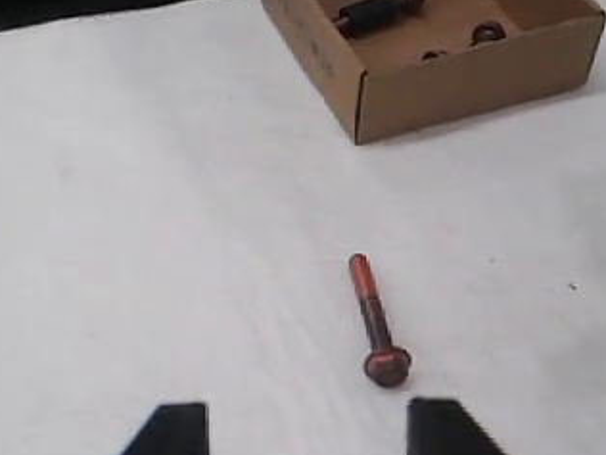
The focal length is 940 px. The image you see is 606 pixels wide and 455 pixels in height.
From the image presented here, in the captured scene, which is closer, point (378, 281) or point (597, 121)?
point (378, 281)

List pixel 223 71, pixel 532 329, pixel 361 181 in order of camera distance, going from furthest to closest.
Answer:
pixel 223 71, pixel 361 181, pixel 532 329

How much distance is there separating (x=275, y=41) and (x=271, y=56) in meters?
0.016

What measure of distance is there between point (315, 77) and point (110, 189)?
0.137 metres

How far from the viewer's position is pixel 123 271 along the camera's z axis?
442 millimetres

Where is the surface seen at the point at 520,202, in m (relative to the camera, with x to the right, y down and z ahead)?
(0.111, -0.013, 0.485)

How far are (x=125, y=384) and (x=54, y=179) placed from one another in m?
0.137

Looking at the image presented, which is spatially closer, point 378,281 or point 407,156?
point 378,281

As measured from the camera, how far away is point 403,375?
0.398m

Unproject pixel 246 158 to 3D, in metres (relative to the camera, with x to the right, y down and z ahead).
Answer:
(-0.030, -0.037, 0.500)

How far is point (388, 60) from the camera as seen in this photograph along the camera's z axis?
56.4cm

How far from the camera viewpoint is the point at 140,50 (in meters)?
0.568

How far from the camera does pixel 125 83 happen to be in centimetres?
54.5

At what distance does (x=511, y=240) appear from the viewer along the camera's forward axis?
465mm

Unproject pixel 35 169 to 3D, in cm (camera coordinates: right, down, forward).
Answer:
(-13.9, -3.0, 49.0)

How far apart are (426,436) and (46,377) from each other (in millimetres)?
322

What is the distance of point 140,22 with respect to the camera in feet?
1.934

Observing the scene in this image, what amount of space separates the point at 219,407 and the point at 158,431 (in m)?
0.289

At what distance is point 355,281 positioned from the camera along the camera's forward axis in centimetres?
43.5

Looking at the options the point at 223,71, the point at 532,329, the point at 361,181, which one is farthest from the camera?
the point at 223,71

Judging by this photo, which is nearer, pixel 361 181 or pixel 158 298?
pixel 158 298

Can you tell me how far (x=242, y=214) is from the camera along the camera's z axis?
47.2 cm

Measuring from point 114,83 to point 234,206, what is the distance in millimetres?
125
